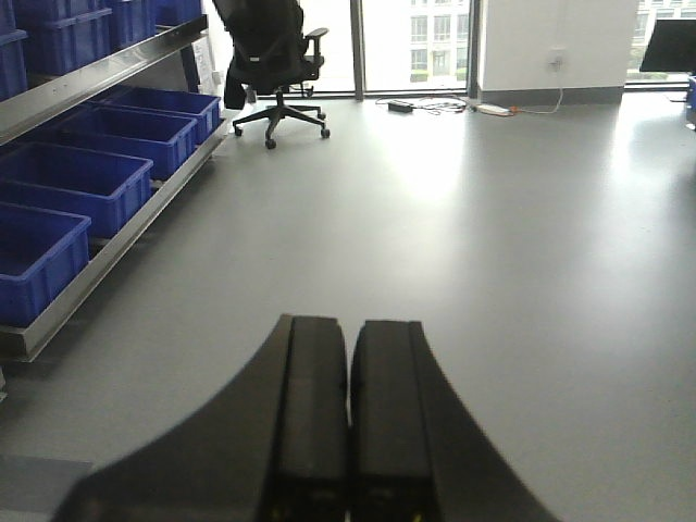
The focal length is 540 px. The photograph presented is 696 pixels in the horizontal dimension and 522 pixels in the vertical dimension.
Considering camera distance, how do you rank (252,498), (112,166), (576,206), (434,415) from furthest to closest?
(576,206) > (112,166) > (434,415) > (252,498)

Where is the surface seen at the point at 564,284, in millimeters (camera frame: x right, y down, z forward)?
(763, 156, 1802)

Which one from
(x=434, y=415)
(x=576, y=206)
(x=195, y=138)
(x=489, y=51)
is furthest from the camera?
(x=489, y=51)

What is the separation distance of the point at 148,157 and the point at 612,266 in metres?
1.829

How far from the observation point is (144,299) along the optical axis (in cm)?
187.6

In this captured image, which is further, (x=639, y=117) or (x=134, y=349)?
(x=639, y=117)

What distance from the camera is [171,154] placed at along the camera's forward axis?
2.290 meters

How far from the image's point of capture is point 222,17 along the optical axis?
118.39 inches

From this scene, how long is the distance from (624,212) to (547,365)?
1.045m

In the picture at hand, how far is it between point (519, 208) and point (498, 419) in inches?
47.03

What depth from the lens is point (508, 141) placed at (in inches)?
118.82

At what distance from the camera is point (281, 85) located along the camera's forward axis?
10.408 feet

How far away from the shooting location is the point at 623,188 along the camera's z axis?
2.391 metres

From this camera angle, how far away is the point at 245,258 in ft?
6.837

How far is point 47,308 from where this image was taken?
1.501 metres

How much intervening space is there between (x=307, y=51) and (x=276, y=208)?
1368 mm

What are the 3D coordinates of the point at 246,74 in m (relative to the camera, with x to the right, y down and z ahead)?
(-0.517, -0.949, 3.145)

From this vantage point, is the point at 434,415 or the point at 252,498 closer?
the point at 252,498

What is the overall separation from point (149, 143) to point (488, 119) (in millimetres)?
2120

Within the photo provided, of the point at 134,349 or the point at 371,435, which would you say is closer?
the point at 371,435

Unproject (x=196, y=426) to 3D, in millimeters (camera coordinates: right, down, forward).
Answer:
(-21, 28, 81)

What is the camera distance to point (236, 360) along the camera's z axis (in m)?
1.562

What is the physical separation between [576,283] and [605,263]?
0.571 ft
